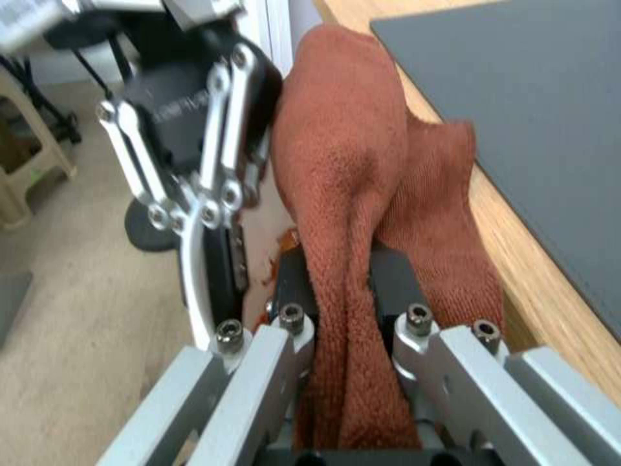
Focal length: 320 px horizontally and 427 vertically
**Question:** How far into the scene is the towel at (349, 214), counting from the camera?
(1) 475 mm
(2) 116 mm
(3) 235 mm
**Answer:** 2

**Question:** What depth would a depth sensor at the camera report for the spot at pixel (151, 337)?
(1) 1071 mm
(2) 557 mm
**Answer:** 1

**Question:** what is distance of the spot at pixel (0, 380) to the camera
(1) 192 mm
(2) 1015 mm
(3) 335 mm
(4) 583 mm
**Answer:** 2

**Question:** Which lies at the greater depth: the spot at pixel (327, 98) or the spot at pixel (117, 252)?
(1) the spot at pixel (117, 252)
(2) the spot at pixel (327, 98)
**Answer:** 1

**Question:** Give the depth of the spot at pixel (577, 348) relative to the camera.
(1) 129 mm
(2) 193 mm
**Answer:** 1

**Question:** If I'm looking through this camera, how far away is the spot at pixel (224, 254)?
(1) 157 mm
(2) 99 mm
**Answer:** 1

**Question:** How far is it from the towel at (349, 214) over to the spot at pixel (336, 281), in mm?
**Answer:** 23 mm.

